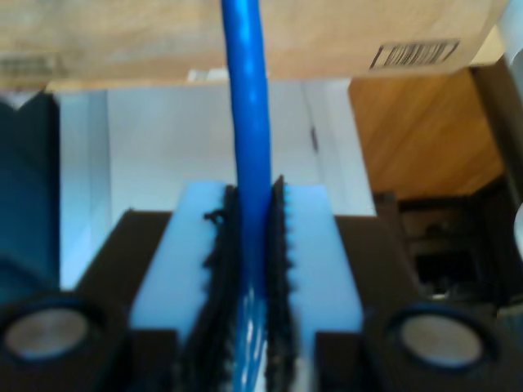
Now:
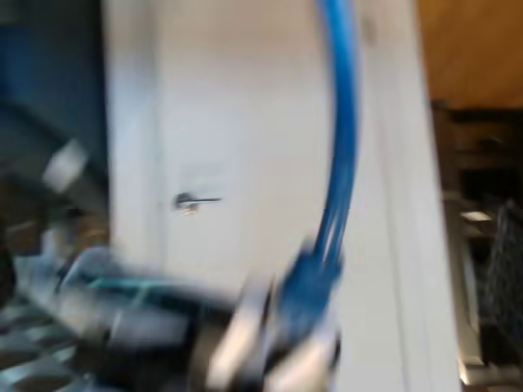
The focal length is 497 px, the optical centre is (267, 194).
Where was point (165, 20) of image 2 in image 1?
[115, 140]
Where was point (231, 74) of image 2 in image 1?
[182, 187]
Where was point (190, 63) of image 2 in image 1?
[141, 179]
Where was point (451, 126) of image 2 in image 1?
[400, 215]
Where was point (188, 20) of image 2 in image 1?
[138, 139]
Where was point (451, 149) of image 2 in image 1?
[404, 237]
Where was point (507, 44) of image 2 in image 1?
[440, 138]
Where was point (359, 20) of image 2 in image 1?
[301, 130]
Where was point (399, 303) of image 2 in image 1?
out of view
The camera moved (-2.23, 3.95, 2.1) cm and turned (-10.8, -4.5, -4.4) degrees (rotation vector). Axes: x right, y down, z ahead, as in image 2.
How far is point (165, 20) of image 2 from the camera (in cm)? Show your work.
In image 1: (115, 140)
Lens distortion: small
Without the rotation = (115, 140) rotated by (10.8, 4.5, 4.4) degrees = (160, 34)
Shift in y = 34 − 20 = 14 px
Pixels from centre = 34 − 194 = -160 px
Depth = (focal length × move down − pixels from centre × move ahead) / shift = (497 × 3.95 − (-160) × 2.1) / 14 = (1963.15 − (-336)) / 14 = 2299.15 / 14 = 164.2 cm
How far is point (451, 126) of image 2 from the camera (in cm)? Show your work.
In image 1: (400, 215)
Lens distortion: small
Without the rotation = (400, 215) rotated by (10.8, 4.5, 4.4) degrees = (446, 132)
Shift in y = 132 − 126 = 6 px, too small to triangulate
Depth ≈ 352.2 cm
